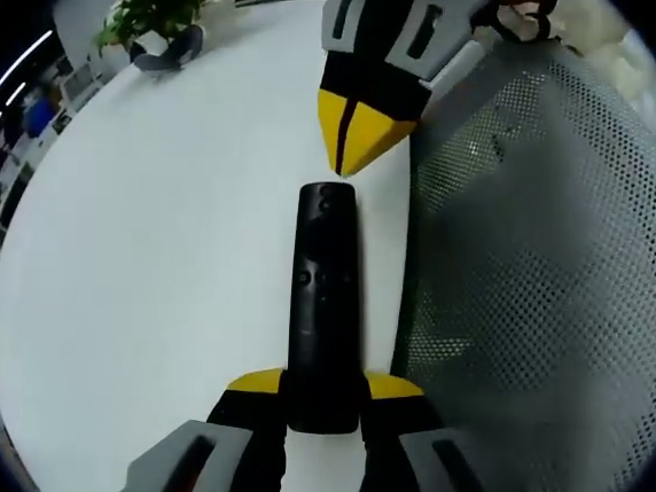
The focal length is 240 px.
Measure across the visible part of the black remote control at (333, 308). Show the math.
Real size ≈ 3.4 cm
Opposite edges: (290, 308), (359, 308)
Size in pixels = 359 − 290 = 69 px
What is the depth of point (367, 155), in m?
0.117
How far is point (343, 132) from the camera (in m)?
0.116
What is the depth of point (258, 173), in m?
0.184
